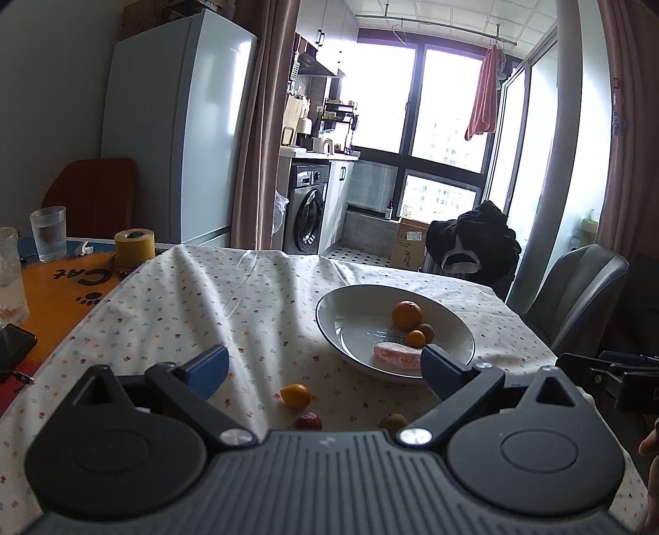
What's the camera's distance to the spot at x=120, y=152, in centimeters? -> Approximately 96.0 centimeters.
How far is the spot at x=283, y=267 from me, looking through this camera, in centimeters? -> It's about 55.9 centimeters away.
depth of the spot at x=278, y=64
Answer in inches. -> Its depth is about 44.4 inches.
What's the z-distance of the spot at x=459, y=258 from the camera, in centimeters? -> 129.0 centimeters or so.
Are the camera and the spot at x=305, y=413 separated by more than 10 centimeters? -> yes
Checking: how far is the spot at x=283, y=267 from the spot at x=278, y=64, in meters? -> Around 1.093 meters, point to point.
